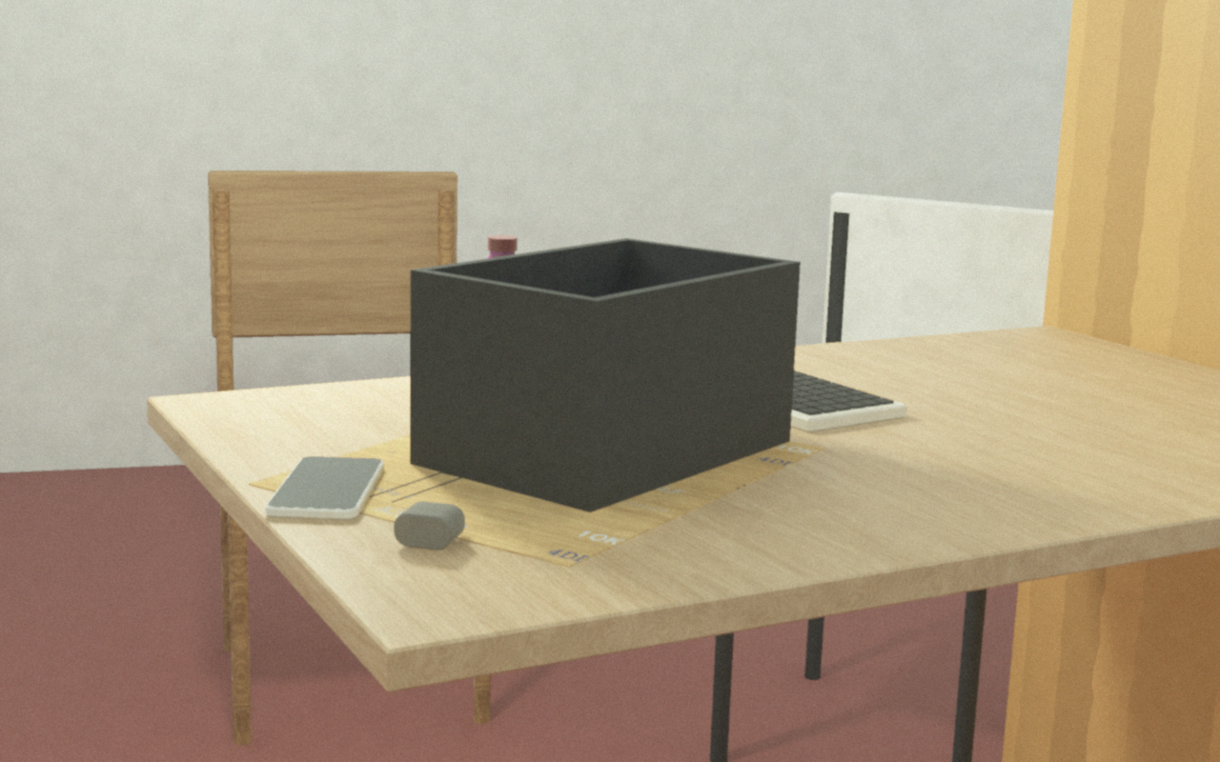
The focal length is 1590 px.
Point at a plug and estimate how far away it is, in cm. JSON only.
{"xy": [429, 525], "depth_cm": 115.7}
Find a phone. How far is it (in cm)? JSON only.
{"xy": [326, 488], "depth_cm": 127.4}
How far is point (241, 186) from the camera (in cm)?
266.8
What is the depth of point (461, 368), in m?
1.321
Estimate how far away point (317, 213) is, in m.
2.712
